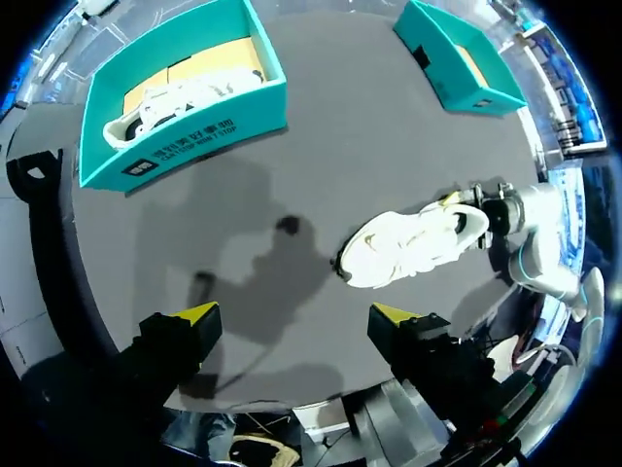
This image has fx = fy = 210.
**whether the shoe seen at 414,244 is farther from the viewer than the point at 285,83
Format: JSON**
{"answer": true}

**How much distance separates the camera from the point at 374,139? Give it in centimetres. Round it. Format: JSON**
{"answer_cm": 35}

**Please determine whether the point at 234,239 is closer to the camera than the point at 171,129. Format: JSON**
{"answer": false}

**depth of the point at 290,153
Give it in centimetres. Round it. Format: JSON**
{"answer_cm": 34}

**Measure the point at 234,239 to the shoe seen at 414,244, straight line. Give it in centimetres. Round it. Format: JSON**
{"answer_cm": 29}

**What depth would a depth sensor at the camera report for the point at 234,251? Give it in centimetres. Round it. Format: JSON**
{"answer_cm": 35}

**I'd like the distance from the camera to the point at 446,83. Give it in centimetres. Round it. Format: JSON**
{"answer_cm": 30}

